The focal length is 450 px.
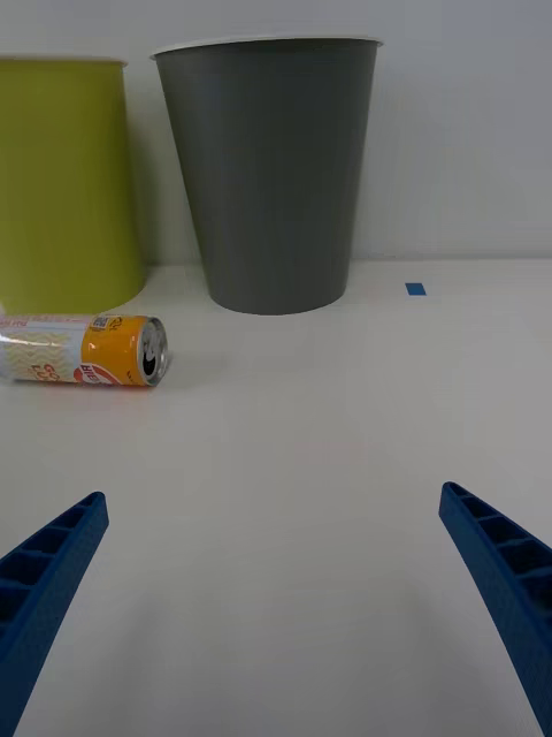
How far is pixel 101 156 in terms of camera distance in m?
0.420

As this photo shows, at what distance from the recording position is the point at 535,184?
53.8 centimetres

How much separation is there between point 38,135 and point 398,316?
1.178 ft

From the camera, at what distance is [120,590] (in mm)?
205

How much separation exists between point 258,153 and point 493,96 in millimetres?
307

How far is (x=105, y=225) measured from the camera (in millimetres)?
451

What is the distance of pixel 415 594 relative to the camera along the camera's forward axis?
0.198 metres

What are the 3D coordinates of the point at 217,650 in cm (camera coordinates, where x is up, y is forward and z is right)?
(-11.4, 18.1, -2.3)

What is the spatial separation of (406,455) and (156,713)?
0.182 m

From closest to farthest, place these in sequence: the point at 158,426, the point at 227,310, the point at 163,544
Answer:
the point at 163,544
the point at 158,426
the point at 227,310

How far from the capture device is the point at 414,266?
1.867 feet

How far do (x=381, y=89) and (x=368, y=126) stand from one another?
3.8 centimetres

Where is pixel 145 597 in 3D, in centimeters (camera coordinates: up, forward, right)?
(-10.3, 20.2, -5.8)

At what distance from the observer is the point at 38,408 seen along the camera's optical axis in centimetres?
33.3

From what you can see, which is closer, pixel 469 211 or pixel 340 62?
pixel 340 62

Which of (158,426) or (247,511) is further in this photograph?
(158,426)

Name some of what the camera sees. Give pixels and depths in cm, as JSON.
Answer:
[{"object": "light green bin", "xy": [58, 184], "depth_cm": 40.4}, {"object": "gray bin", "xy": [270, 173], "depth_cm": 38.2}]

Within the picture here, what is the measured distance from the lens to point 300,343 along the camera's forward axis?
404 mm
